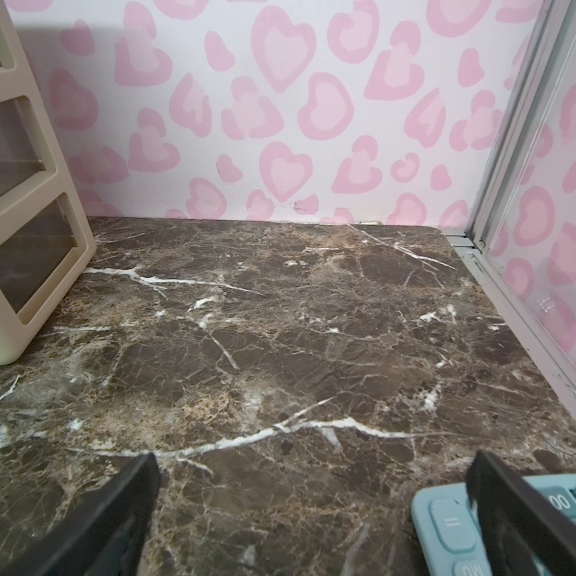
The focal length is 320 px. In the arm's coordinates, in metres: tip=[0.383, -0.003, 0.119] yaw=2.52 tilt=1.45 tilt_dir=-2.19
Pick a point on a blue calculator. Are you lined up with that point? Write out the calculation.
Blue calculator: pixel (446, 514)
Going straight down, the gripper lands: below the picture
Gap right in the picture: about 0.076 m
Gap up in the picture: about 0.032 m
Picture right, in the arm's axes = (cos(yaw), sin(yaw)) = (cos(2.52), sin(2.52)) = (-0.813, 0.582)
Picture up, in the arm's axes = (-sin(yaw), cos(yaw)) = (-0.582, -0.813)
Move = gap right * picture right + gap up * picture up = 0.076 * (-0.813, 0.582) + 0.032 * (-0.582, -0.813) = (-0.080, 0.018) m
Goal = tip + move = (0.383, -0.003) + (-0.080, 0.018) = (0.303, 0.015) m
Distance to move = sqrt((-0.080)^2 + 0.018^2) = 0.082 m
Lined up (within 0.02 m)? 0.082 >= 0.02, so no
